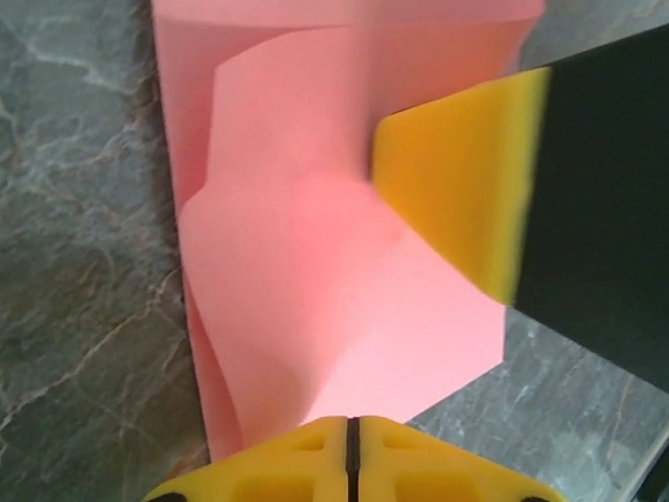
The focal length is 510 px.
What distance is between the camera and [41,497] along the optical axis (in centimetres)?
7.7

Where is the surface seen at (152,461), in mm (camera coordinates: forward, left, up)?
(87, 31, -36)

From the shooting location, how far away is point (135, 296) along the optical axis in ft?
0.261

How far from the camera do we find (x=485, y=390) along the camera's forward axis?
0.500ft

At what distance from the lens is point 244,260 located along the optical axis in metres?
0.090

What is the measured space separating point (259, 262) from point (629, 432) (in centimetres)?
24.6

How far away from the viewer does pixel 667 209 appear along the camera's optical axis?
6.4 cm

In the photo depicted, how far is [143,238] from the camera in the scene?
0.078m

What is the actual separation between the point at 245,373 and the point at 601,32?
14.3cm

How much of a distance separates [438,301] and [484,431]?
5.8cm

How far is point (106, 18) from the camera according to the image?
69 millimetres

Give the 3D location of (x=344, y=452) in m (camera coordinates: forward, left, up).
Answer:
(0.075, -0.002, -0.030)

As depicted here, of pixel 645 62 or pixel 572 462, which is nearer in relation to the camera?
pixel 645 62

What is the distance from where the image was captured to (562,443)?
200mm

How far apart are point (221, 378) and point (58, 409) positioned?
0.026 m

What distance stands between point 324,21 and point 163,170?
39 millimetres

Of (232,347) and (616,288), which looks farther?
(232,347)

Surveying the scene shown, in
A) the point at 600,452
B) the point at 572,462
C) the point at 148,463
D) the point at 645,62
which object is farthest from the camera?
the point at 600,452

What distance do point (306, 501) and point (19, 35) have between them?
71 mm

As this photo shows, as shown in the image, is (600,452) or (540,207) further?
(600,452)

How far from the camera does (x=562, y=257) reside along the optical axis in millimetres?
72

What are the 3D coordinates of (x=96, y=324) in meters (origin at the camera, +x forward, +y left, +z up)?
(0.077, 0.036, -0.011)

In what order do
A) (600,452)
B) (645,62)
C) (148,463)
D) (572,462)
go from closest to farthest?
(645,62) → (148,463) → (572,462) → (600,452)
